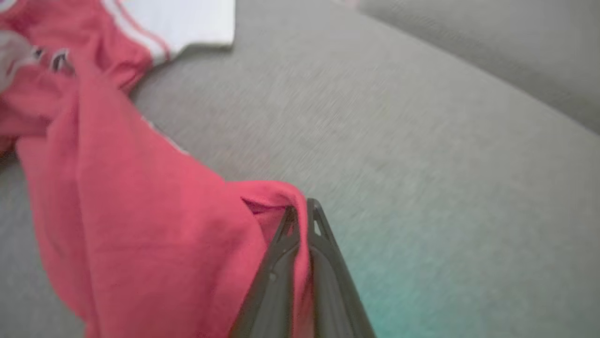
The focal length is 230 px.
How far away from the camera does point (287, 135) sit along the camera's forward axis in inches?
6.50

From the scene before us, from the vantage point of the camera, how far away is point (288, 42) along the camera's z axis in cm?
22.3

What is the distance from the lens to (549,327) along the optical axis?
121 millimetres

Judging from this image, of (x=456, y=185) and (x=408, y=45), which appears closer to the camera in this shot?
(x=456, y=185)

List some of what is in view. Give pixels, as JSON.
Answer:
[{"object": "garment", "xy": [141, 211]}]

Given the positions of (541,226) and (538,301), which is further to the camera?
(541,226)

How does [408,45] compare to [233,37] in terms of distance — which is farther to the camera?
[408,45]

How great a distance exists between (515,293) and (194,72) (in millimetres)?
273

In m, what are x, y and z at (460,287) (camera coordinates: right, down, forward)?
(0.090, 0.056, 0.128)

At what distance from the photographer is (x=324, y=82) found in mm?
197

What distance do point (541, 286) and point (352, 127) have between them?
6.12 inches

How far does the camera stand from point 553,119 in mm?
210

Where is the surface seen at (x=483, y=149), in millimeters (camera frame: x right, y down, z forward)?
(145, -30, 179)

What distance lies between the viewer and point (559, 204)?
0.530 ft

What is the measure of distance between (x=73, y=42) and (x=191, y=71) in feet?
0.303

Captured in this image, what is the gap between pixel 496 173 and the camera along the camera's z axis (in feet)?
0.551

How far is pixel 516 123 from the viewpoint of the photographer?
0.200 meters

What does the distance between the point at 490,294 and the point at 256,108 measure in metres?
0.192
